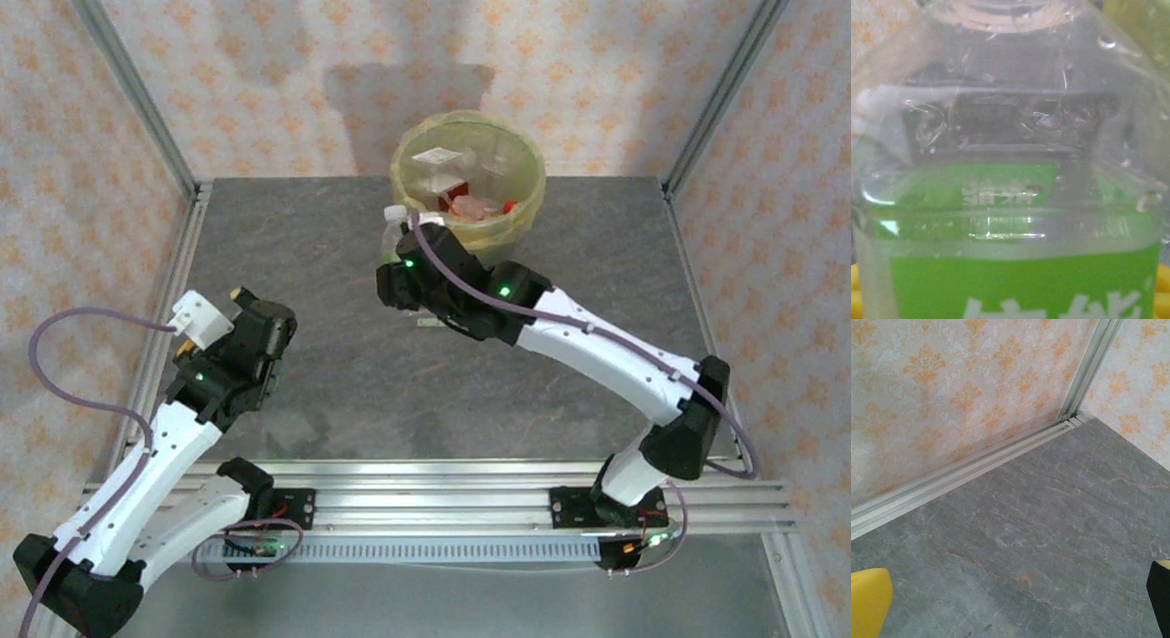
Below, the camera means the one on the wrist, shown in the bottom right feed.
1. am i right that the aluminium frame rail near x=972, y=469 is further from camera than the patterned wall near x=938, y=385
yep
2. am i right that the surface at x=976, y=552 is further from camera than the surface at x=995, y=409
nope
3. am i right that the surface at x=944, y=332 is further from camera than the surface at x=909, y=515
nope
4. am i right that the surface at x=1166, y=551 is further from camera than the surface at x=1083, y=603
yep
